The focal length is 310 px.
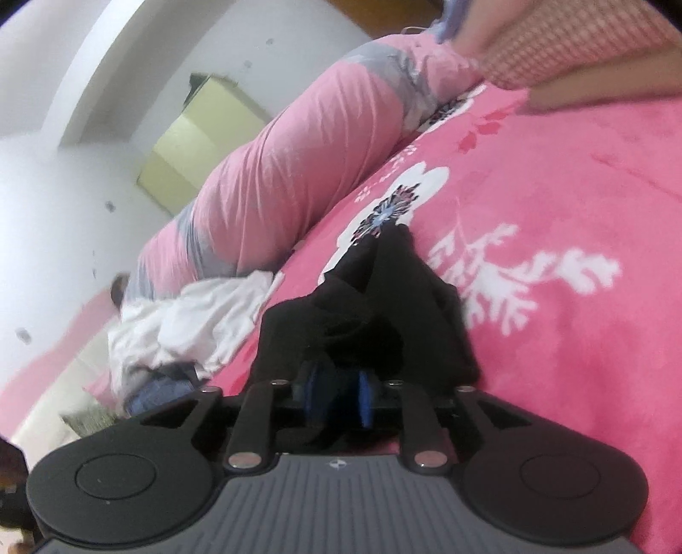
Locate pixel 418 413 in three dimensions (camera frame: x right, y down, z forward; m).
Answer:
(0.021, 0.032, 0.078)

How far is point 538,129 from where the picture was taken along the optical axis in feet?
0.840

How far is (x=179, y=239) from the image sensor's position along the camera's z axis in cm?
75.9

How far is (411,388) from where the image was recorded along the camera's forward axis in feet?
0.310

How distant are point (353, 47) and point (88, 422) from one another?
110.95 inches

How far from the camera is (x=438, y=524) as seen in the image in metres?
0.041

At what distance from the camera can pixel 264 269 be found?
2.635ft

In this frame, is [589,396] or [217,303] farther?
[217,303]

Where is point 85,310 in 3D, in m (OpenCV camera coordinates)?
(-1.287, 0.089, 1.246)

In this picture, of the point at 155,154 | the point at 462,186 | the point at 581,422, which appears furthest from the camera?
the point at 155,154

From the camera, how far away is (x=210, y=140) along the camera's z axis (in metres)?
2.020

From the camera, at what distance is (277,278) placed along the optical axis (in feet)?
2.287

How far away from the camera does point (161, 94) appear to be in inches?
85.40

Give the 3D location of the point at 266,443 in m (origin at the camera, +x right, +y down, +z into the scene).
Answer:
(-0.016, 0.033, 0.064)

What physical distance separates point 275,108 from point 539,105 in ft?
8.051

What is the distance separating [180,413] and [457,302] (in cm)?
14.0

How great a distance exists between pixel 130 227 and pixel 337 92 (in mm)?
1947

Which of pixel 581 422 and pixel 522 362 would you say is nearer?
pixel 581 422

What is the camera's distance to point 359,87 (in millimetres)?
614

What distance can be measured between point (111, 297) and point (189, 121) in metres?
1.420

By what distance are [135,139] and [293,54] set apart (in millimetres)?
1695

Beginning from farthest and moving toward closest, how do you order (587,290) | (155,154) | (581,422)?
1. (155,154)
2. (587,290)
3. (581,422)

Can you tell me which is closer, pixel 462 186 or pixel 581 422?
pixel 581 422
